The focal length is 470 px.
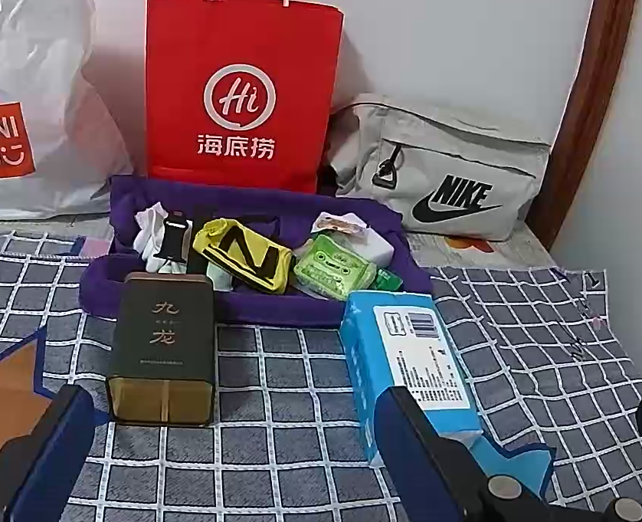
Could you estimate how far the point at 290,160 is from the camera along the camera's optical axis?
1.955 ft

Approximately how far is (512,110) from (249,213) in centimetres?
50.3

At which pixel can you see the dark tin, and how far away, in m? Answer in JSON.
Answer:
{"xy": [164, 344], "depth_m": 0.333}

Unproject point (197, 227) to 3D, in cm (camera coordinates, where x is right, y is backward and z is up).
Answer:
(-13.5, -50.3, 3.7)

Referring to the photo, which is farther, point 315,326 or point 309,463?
point 315,326

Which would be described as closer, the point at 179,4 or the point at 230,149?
the point at 179,4

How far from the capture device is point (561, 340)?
545mm

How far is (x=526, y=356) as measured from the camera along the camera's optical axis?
0.499 metres

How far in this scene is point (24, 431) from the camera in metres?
0.298

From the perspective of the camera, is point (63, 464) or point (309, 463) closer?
point (63, 464)

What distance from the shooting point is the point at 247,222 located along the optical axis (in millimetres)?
586

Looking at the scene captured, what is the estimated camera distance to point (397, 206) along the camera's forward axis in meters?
0.643

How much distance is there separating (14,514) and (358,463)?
33.5 cm

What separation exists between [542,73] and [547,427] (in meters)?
0.595

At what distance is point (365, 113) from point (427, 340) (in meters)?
0.328

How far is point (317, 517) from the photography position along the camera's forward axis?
31.1 centimetres

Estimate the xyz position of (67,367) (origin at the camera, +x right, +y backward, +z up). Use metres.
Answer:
(-0.217, -0.358, -0.094)

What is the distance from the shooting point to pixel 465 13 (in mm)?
637
